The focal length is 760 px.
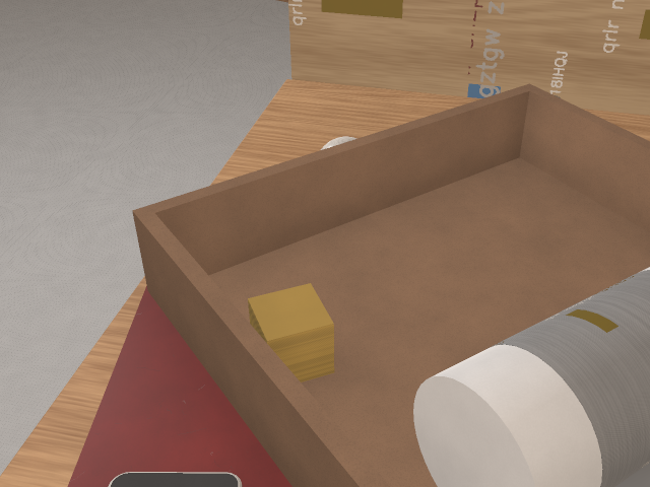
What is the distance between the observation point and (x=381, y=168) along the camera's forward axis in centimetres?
65.7

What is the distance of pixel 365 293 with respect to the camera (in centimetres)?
58.8

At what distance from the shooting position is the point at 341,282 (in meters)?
0.600

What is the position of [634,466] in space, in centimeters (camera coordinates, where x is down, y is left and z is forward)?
(10.6, -14.7, 35.7)

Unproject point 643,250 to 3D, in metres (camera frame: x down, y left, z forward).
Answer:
(0.006, -0.267, 0.628)

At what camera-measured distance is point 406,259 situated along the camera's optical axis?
2.044ft

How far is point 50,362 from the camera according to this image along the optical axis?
6.078 ft

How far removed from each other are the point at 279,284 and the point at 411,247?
0.387ft

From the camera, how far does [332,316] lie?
56.8 cm

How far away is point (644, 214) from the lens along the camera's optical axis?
647 millimetres

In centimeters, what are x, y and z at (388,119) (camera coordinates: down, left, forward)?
(-13.7, -7.0, 83.8)

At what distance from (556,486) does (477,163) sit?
44.3 cm

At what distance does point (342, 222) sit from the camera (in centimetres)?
66.4

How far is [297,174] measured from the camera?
60.8cm
